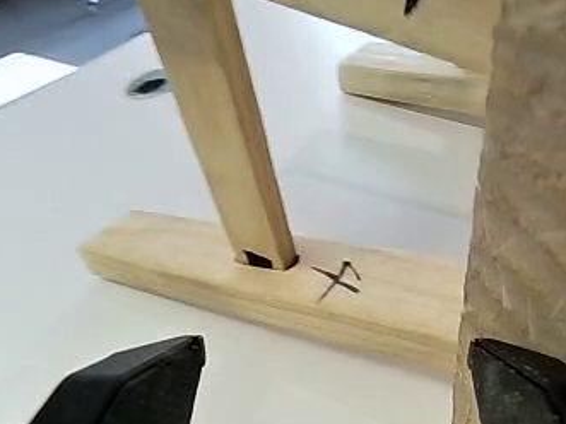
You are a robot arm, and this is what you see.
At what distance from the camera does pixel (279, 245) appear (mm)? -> 204 mm.
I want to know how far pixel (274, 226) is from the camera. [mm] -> 200 mm, roughly.
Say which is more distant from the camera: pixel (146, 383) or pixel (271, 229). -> Pixel (271, 229) sits farther back.
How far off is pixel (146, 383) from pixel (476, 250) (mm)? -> I'd say 59 mm.
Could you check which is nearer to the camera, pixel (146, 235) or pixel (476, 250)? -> Pixel (476, 250) is the nearer one.
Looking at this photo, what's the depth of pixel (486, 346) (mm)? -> 88 mm.
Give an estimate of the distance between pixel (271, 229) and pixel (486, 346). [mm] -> ~120 mm
